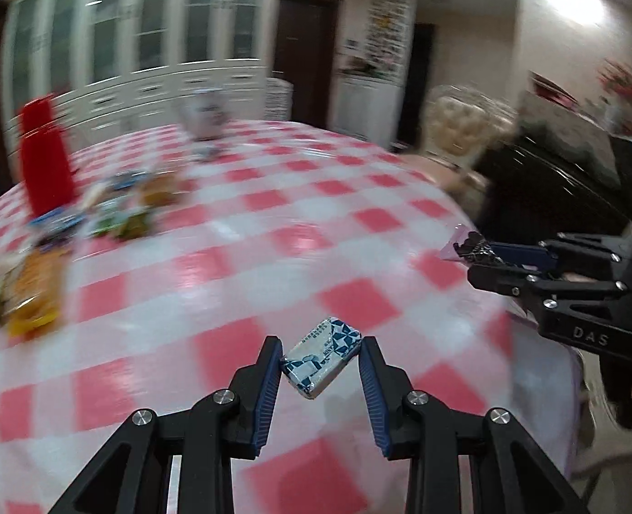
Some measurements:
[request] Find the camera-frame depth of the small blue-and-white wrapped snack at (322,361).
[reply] Maybe 10.1 cm.
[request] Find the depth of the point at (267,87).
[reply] Maybe 212.5 cm.
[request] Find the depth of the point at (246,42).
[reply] Maybe 177.6 cm.
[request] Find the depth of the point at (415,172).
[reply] Maybe 55.0 cm.
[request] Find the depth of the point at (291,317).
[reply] Maybe 22.5 cm.
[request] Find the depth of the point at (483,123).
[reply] Maybe 134.8 cm.
